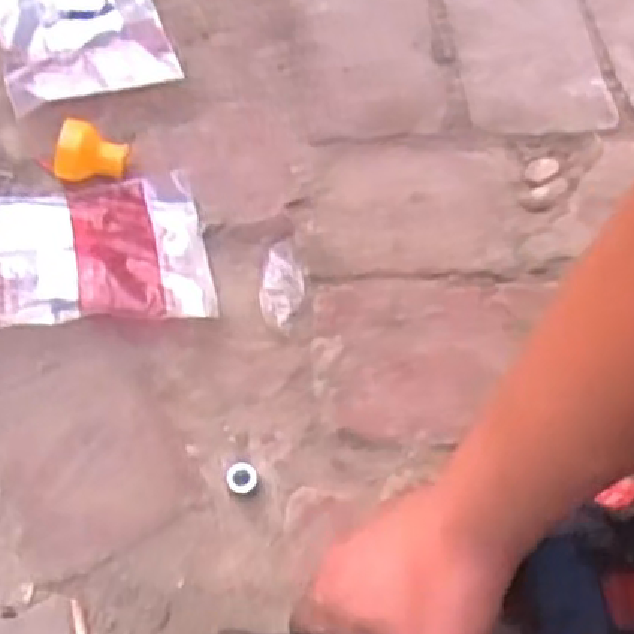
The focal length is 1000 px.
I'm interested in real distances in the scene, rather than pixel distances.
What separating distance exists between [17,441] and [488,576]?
30.7 cm

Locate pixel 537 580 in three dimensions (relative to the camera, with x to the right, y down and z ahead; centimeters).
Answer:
(10.6, 12.7, 48.7)

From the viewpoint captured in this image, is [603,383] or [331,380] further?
[331,380]

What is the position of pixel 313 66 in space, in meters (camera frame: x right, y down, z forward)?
(-0.003, -0.194, 0.770)

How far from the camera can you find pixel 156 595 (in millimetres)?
564

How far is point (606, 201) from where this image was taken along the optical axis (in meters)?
0.715

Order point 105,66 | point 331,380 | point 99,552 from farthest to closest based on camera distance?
point 105,66 → point 331,380 → point 99,552

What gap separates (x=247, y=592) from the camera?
1.874 feet

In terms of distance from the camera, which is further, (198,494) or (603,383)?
(198,494)

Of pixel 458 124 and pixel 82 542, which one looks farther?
pixel 458 124

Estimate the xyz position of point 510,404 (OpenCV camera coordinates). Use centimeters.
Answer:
(7.6, 3.4, 39.6)

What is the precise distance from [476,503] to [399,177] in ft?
1.102

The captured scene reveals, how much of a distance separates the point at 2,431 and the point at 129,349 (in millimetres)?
90

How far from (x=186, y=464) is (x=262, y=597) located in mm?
90

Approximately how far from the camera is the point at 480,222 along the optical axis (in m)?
0.700

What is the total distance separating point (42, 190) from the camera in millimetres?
685

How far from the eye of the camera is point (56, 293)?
0.632 meters

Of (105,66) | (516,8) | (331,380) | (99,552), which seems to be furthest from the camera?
(516,8)

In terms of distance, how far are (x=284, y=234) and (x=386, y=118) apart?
0.390 ft

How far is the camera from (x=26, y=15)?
2.486ft

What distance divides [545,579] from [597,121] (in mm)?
386

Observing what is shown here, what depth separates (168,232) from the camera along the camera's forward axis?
2.204 ft

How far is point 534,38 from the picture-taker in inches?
31.01
